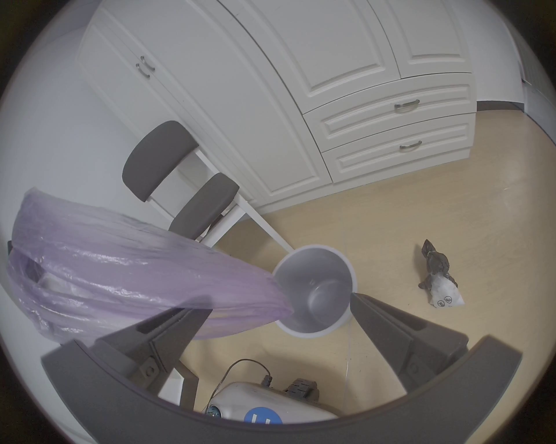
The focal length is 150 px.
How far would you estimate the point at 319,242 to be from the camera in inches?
26.31

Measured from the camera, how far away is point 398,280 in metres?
0.400

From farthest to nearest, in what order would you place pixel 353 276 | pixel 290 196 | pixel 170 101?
pixel 290 196
pixel 170 101
pixel 353 276

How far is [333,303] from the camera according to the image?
477 millimetres

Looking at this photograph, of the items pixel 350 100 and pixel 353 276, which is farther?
pixel 350 100

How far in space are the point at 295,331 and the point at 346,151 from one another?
0.668 metres

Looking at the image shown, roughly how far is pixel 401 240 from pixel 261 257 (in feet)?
2.161

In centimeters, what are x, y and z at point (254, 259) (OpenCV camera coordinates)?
(-13.0, 20.5, 82.8)

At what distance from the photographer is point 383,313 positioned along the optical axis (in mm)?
57

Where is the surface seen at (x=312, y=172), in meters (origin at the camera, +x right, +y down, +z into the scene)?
(0.165, -0.243, 0.700)

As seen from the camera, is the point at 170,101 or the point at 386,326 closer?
the point at 386,326

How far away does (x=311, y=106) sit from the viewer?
18.04 inches

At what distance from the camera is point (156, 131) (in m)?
0.485

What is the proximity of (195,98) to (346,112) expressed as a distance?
1.969ft

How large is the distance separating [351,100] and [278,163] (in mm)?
408

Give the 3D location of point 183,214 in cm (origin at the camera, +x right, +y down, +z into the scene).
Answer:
(-39.7, -3.4, 57.1)

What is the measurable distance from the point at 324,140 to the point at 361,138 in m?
0.155

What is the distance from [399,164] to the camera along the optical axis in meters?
0.566

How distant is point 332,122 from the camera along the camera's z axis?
0.491 meters

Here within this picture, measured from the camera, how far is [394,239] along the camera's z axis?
1.581 feet

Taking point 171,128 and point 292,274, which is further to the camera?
point 171,128

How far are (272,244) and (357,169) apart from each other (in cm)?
58.1

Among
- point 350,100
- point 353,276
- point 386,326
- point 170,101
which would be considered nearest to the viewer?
point 386,326
